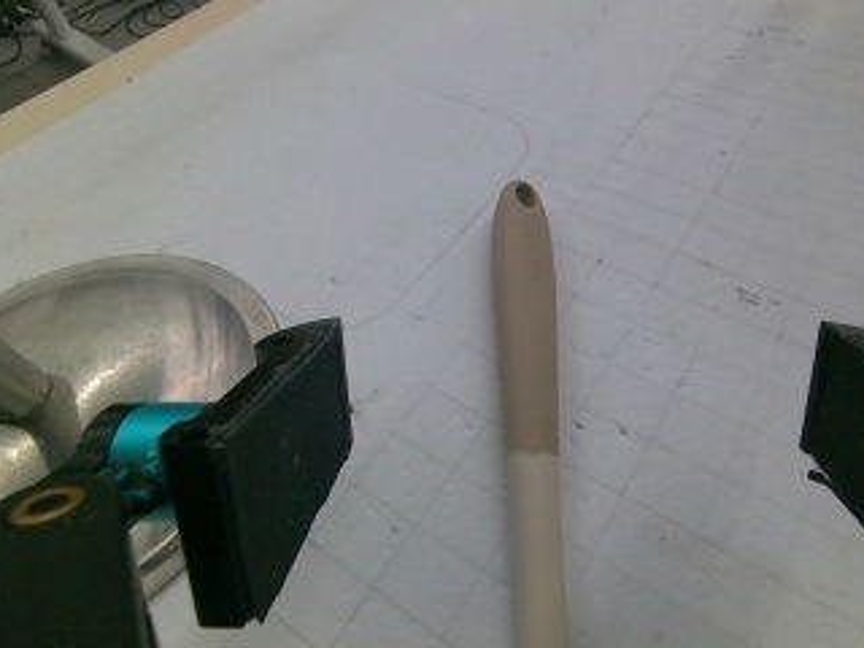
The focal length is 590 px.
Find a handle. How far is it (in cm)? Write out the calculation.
Position in the image: (530, 376)
Endpoints: (504, 416), (558, 413)
Span in pixels = sqrt((558 - 504)**2 + (416 - 413)**2) = 54 px
Actual span ~ 1.7 cm
Depth = focal length * actual span / span in pixels = 590 * 1.7 / 54 = 18.6 cm
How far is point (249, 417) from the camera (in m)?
0.07
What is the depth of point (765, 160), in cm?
26.0
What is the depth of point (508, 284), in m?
0.21
